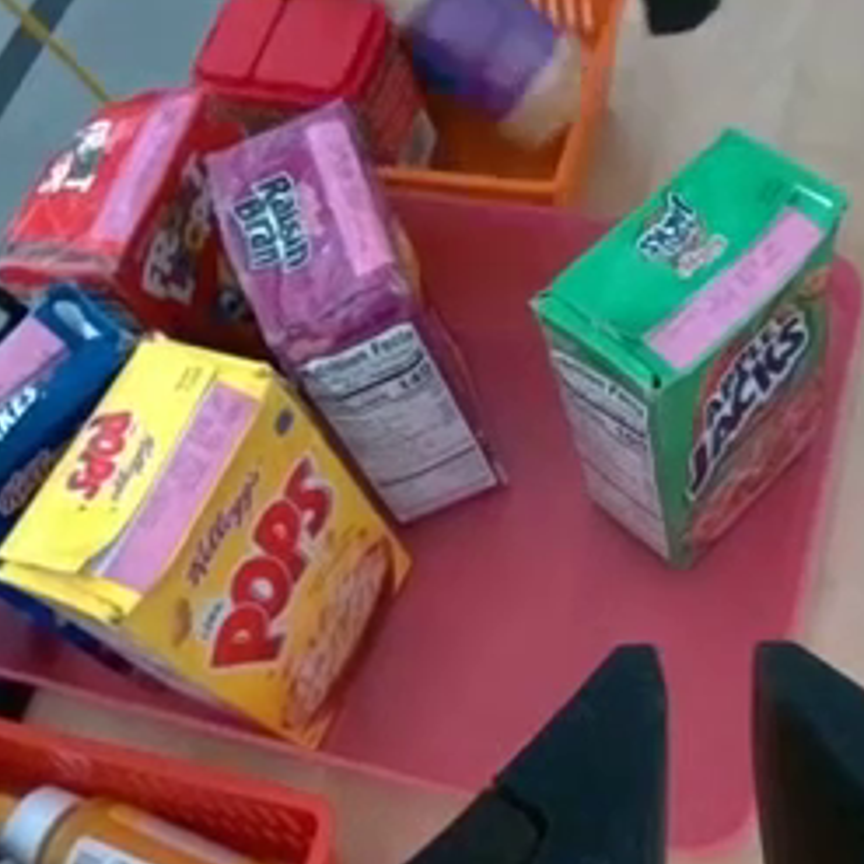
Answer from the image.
Q1. To get the yellow box at (204, 526) more centred, should the arm rotate the camera a bit left?
A1. yes

Q2. Pushed sideways the long way to the frame's border, which border does the red-white box at (103, 194) hit, left or right?
A2. right

Q3. Would the test x < width / 2 evaluate to true for the green box at (687, 334)?
A3. no

